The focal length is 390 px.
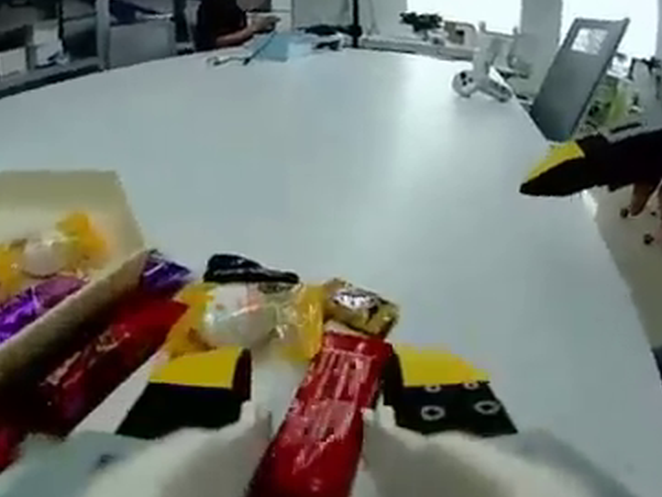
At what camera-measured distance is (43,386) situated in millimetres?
113

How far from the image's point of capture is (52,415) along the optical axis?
0.355 ft

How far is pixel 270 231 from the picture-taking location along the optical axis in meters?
0.254

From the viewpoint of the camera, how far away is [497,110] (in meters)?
0.619

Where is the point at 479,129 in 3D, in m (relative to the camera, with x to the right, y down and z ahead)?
(0.212, -0.161, 0.499)

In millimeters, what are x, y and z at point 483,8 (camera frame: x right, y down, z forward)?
(2099, -3076, 4127)

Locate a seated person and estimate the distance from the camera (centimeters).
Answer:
(241, 13), 180.9 centimeters

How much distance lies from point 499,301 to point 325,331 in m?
0.098

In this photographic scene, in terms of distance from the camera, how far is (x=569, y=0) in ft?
12.044

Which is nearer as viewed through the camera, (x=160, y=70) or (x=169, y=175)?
(x=169, y=175)

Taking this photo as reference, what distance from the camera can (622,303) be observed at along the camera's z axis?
7.48 inches

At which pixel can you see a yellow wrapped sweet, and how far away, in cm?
(242,318), 15.9 cm

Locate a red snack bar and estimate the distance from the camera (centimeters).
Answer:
(319,426), 12.1 centimeters

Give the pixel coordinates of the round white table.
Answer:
(323, 151)

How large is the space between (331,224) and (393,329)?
0.103 m

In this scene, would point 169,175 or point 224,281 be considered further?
point 169,175

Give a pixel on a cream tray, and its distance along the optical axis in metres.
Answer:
[11, 189], 0.223 metres

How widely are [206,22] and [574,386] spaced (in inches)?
87.27

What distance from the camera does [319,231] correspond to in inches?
10.12

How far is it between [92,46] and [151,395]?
3.149 metres

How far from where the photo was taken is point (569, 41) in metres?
0.897

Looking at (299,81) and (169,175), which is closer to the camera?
(169,175)

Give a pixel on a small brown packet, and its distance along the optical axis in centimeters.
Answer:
[358, 310], 17.8 centimeters
